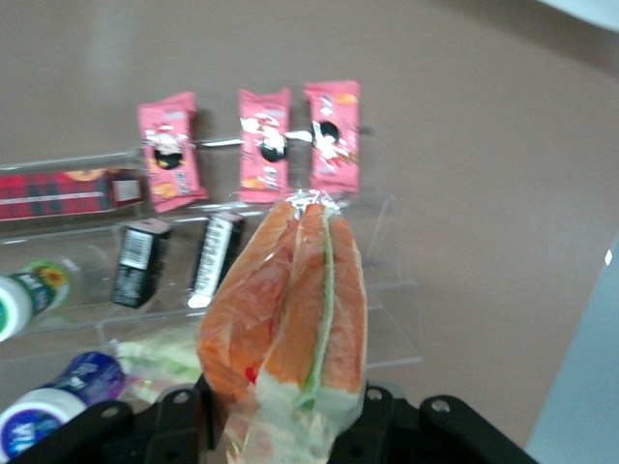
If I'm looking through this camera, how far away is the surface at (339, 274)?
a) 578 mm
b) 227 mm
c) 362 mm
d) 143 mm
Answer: d
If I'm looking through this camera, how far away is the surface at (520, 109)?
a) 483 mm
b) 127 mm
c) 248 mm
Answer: a
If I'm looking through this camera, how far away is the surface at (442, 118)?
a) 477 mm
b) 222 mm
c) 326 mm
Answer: a
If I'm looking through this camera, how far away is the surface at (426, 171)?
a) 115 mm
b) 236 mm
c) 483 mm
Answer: c
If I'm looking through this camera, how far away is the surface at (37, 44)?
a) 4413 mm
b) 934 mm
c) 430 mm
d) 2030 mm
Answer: c
